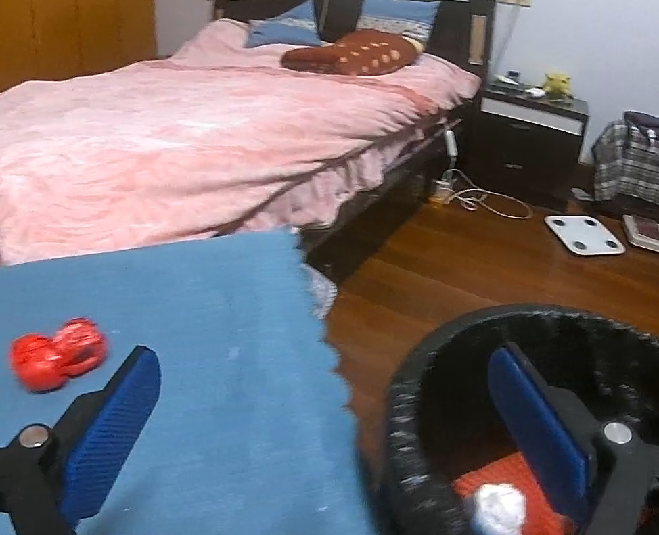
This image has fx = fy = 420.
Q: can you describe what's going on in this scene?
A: it's a bedroom seen from a gripper, with a blue-covered surface holding a crumpled red object and a black-lined bin next to it. behind them is a bed with a pink cover and several pillows, plus a dark nightstand. a white scale and a cable lie on the wooden floor.
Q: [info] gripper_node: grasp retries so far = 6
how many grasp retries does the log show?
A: the log shows 6 grasp retries so far.
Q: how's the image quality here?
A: a bit soft and grainy, but clear enough
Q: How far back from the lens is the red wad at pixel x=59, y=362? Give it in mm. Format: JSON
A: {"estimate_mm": 292}
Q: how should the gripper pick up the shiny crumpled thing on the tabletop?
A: close the jaws gently around its middle and lift it straight up so it doesn't roll or slip away.
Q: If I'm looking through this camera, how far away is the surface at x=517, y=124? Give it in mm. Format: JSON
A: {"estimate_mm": 1565}
